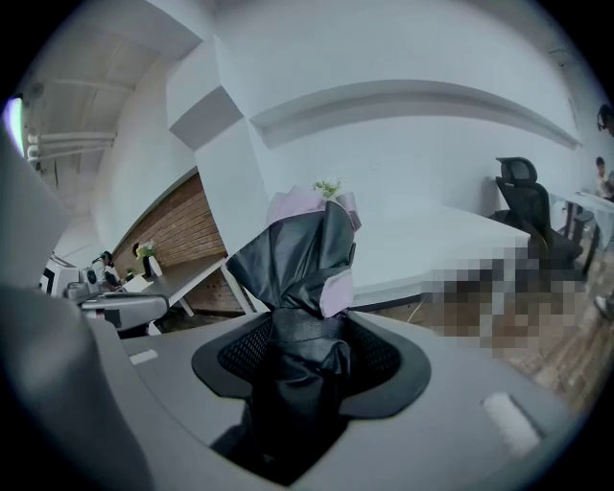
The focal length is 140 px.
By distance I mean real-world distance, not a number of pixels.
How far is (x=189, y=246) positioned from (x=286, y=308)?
5.186ft

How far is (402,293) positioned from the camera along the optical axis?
3.209ft

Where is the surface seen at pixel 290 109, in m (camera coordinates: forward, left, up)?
(0.618, 0.097, 0.720)

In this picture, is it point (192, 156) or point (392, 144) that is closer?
point (392, 144)

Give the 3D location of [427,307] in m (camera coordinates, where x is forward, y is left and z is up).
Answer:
(0.901, -0.944, -0.513)

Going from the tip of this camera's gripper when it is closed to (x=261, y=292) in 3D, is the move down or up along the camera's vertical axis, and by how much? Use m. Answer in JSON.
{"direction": "up", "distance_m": 0.018}

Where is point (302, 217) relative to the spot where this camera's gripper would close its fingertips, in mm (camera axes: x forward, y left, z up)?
(5, -3, 73)

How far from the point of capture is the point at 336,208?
11.7 cm

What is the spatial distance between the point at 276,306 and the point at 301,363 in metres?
0.04

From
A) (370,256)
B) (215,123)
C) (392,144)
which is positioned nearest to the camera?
(370,256)

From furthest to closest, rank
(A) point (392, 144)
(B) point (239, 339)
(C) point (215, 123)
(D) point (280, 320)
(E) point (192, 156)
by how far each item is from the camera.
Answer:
(E) point (192, 156) → (A) point (392, 144) → (C) point (215, 123) → (D) point (280, 320) → (B) point (239, 339)

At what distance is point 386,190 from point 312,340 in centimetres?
87.7

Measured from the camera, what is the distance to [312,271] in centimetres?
10.0

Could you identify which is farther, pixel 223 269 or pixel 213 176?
pixel 223 269

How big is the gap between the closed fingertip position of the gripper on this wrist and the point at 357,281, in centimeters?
27.8

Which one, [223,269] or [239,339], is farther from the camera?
[223,269]

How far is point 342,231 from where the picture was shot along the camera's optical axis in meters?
0.12

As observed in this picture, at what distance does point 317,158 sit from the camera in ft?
2.47

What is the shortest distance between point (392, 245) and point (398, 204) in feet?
1.48

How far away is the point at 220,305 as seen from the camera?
1394 millimetres

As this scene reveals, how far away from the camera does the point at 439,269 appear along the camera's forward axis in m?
0.28

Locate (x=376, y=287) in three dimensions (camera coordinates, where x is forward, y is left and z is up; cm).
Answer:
(31.9, -16.3, -10.6)

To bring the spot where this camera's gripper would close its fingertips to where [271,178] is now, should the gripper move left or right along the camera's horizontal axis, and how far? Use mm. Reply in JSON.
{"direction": "left", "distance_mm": 198}

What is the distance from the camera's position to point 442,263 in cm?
29.2

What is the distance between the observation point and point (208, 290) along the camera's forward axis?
1.34 m

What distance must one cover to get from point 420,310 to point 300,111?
62.76 inches

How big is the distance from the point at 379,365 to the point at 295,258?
0.09 m
